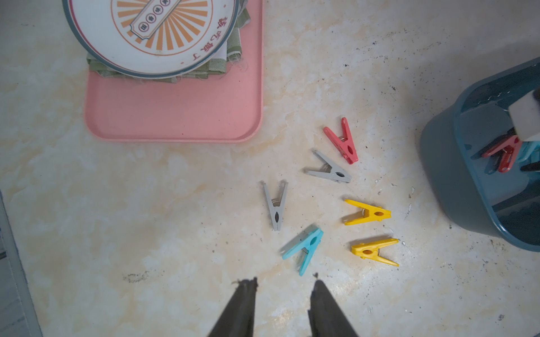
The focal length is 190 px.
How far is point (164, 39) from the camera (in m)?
0.236
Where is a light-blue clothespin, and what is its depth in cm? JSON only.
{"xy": [308, 243], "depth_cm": 22.1}
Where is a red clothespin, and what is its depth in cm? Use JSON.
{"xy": [346, 145], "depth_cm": 23.4}
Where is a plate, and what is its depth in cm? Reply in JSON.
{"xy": [152, 39], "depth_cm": 23.5}
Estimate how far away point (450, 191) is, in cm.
20.7
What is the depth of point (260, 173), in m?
0.238
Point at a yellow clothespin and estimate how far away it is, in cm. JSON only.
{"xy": [366, 250], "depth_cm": 22.8}
